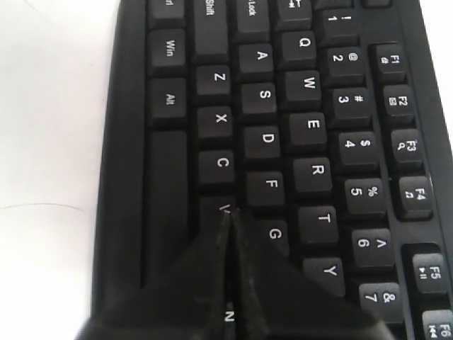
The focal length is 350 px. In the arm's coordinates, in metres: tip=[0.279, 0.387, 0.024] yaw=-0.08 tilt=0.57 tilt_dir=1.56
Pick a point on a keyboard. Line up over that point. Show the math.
Keyboard: at (293, 112)
Spot straight below the gripper: (230, 252)
Error right in the picture ≈ 0.026 m
Error up in the picture ≈ 0.057 m
Picture right, in the arm's axes = (cos(yaw), sin(yaw)) = (cos(-0.08), sin(-0.08)) = (0.997, -0.080)
Picture up, in the arm's axes = (-sin(yaw), cos(yaw)) = (0.080, 0.997)
Move = error right * picture right + error up * picture up = 0.026 * (0.997, -0.080) + 0.057 * (0.080, 0.997) = (0.030, 0.055) m
New position = tip + move = (0.279, 0.387) + (0.030, 0.055) = (0.309, 0.442) m
Distance to move = sqrt(0.030^2 + 0.055^2) = 0.063 m
Lined up before moving (within 0.02 m)? 0.063 >= 0.02, so no
